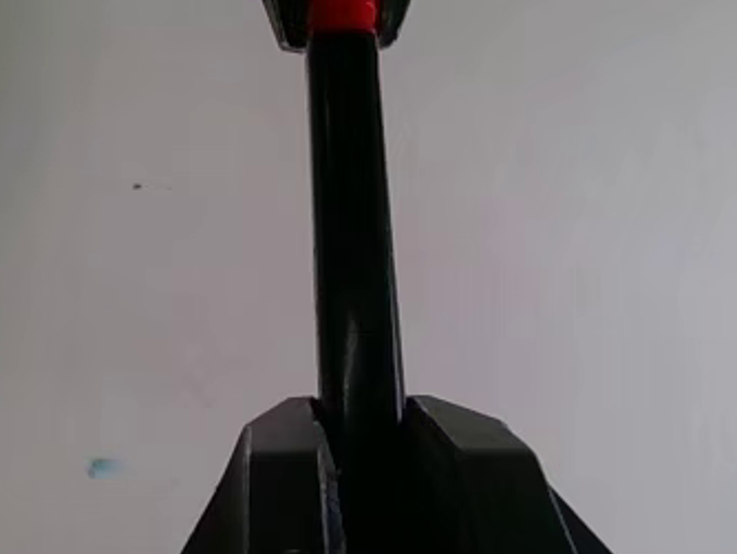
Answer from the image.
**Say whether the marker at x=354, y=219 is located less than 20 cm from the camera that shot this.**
Yes.

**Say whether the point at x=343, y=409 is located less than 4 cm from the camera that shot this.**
No.

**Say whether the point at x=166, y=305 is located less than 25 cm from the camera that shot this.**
Yes.

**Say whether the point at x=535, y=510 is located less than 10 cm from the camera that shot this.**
Yes.

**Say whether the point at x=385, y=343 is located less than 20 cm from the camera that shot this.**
Yes.

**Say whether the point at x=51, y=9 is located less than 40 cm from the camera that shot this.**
Yes.

